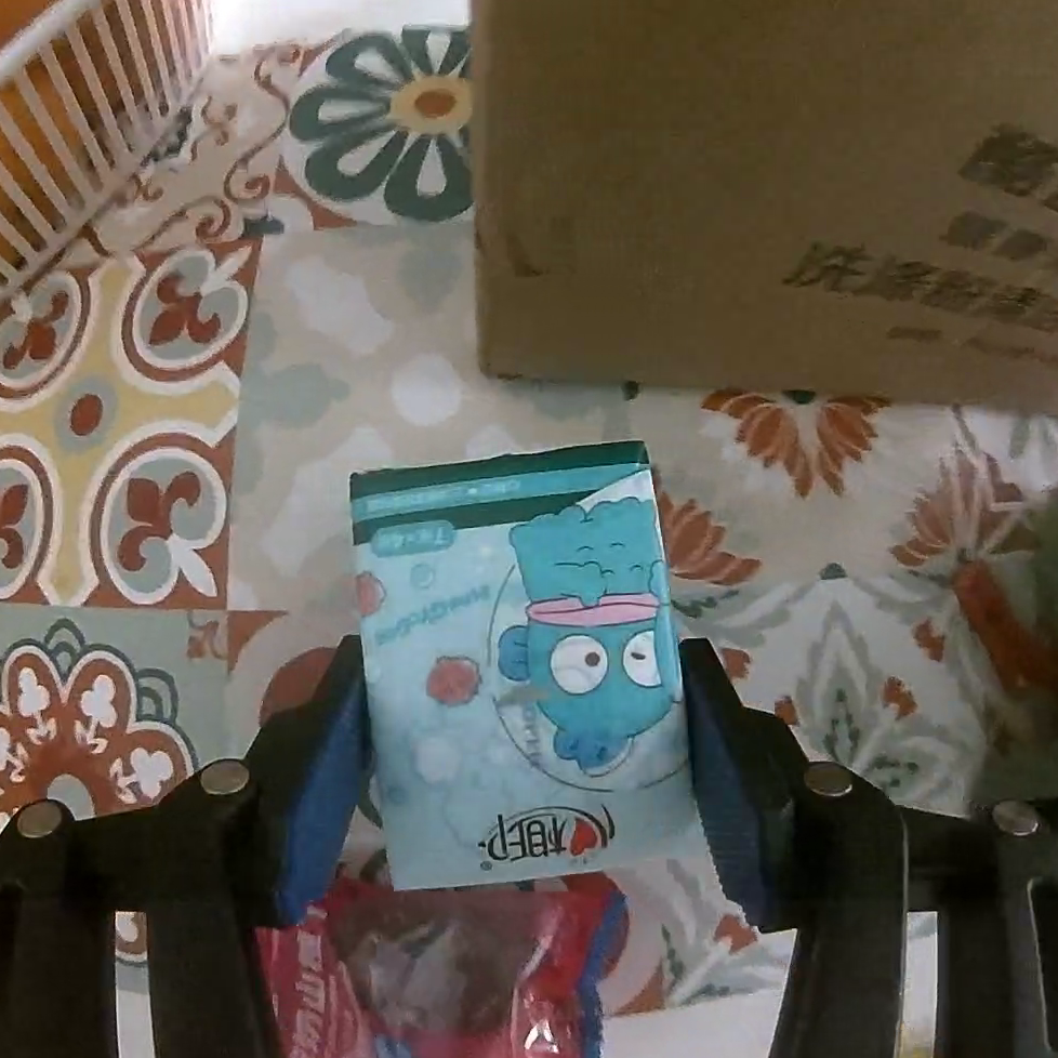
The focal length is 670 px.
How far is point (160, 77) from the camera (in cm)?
15.3
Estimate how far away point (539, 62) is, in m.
0.06
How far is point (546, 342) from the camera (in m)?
0.13
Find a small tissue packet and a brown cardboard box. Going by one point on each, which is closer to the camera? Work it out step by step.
Small tissue packet: pixel (529, 738), depth ≈ 9.6 cm
Brown cardboard box: pixel (901, 74), depth ≈ 5.8 cm
Compare the depths: 5.8 < 9.6
Answer: brown cardboard box
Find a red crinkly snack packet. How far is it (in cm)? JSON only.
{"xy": [480, 981], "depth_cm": 10.0}
